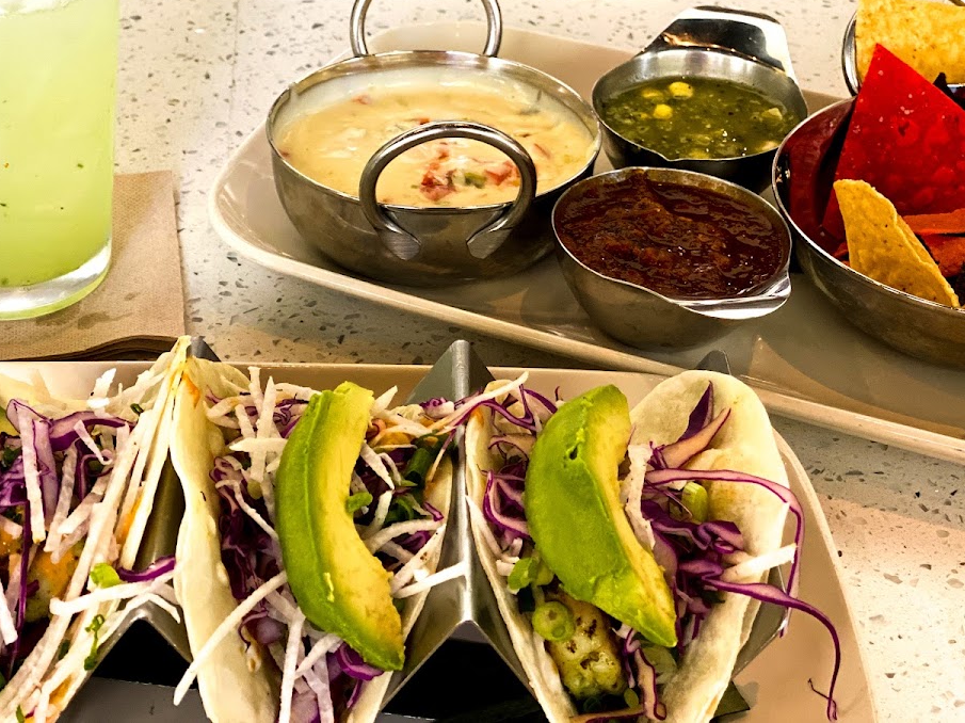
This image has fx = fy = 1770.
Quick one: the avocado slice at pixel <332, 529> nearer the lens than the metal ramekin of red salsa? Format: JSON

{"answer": true}

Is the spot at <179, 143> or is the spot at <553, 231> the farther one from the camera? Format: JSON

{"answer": "spot at <179, 143>"}

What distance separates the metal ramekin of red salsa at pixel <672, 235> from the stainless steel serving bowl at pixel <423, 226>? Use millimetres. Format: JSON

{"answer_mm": 79}

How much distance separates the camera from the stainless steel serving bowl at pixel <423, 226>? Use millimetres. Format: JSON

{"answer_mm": 533}

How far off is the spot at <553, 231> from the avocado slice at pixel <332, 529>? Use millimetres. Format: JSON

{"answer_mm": 160}

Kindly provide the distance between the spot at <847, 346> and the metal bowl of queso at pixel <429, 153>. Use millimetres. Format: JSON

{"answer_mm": 149}

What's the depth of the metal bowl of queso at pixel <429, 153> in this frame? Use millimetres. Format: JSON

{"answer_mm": 591}

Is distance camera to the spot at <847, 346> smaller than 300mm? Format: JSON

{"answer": false}

